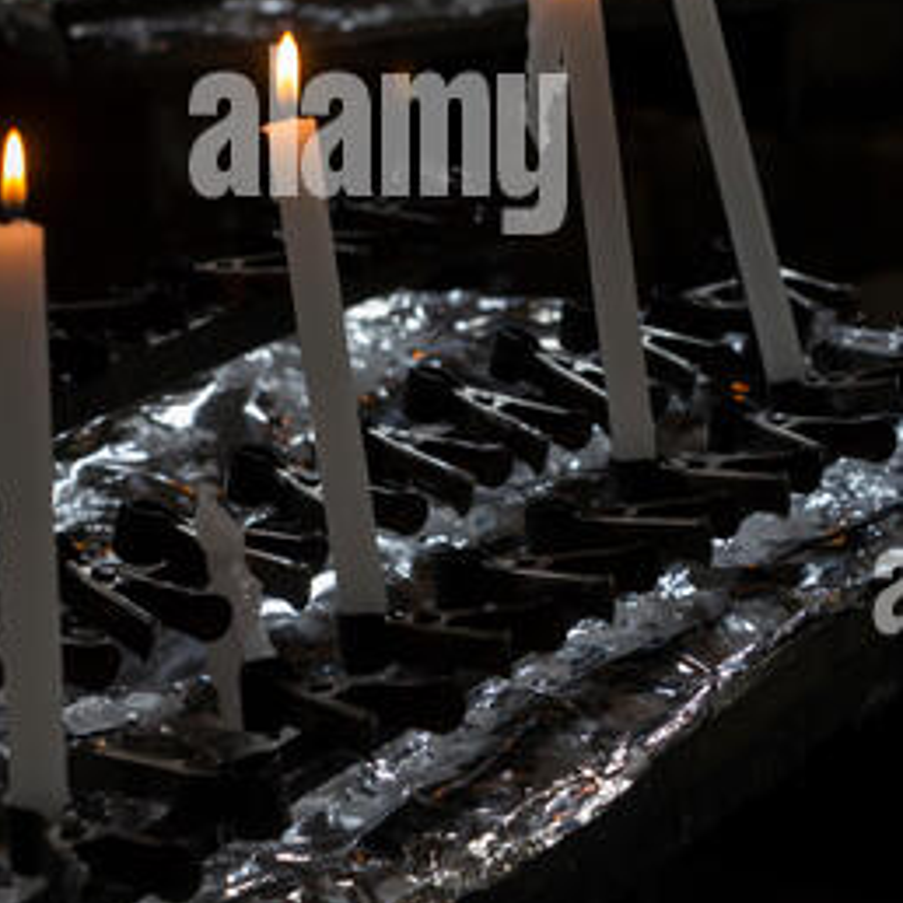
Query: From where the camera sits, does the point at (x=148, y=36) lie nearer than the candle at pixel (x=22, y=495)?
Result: no
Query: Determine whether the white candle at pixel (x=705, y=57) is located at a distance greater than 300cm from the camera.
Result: no
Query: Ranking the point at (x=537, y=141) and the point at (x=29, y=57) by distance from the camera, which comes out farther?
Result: the point at (x=29, y=57)
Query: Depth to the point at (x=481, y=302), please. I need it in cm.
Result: 144cm
